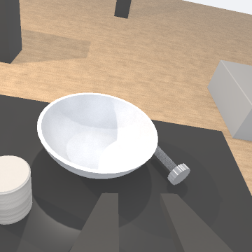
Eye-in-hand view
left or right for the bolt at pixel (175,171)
Right.
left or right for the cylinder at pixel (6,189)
Left.
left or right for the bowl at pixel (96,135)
Left.
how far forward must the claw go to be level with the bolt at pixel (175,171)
9.2 cm.
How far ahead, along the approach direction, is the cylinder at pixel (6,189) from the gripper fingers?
3.1 cm.
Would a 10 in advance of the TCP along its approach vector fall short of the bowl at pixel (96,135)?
No.
